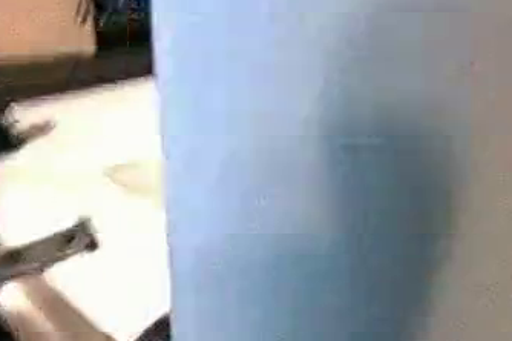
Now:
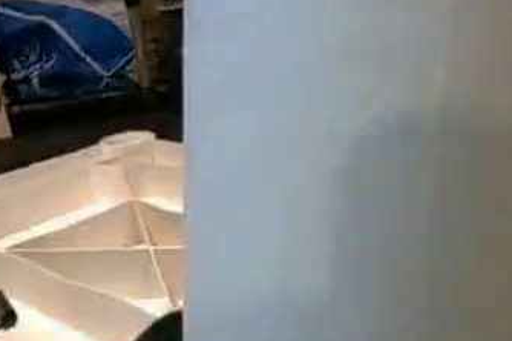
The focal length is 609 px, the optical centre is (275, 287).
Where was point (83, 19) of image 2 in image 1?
out of view
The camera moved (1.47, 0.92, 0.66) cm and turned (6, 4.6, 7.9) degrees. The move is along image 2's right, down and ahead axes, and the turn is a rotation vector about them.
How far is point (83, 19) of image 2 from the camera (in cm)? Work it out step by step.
Match in image 1: out of view, so can't triangulate
Estimated depth ≈ 108.1 cm
